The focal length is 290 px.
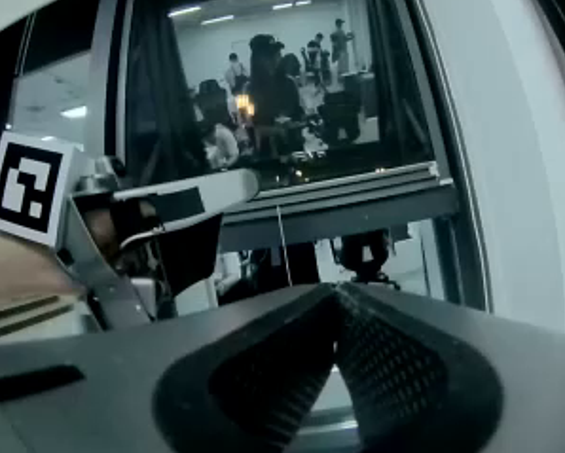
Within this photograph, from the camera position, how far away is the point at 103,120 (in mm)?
678

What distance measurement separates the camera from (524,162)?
376 mm

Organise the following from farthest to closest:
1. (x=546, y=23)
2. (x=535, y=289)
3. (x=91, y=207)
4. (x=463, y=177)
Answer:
(x=463, y=177), (x=535, y=289), (x=546, y=23), (x=91, y=207)

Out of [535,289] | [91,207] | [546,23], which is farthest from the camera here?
[535,289]

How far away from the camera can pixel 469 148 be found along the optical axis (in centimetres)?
55.4

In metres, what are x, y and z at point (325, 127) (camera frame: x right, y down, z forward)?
(0.103, -0.243, 0.675)

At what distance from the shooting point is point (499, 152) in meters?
0.441

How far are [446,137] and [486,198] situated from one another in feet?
0.576

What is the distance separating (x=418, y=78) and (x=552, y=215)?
448mm

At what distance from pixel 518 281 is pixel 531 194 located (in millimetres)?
196

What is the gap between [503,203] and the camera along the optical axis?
47.2cm

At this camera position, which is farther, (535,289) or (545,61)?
(535,289)

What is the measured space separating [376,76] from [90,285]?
72.1 centimetres

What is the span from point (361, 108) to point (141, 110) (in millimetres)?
610

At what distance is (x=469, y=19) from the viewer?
1.286 feet

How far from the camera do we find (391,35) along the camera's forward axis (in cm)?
61.1

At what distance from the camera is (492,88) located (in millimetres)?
403

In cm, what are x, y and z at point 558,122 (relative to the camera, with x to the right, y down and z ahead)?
(42.4, -13.6, 29.8)

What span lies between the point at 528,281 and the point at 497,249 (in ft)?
0.348

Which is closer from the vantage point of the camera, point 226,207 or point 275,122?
point 226,207

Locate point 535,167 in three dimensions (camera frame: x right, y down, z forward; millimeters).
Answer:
(410, -73, 353)

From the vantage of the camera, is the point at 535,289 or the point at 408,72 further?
the point at 408,72

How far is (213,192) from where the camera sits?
7.88 inches
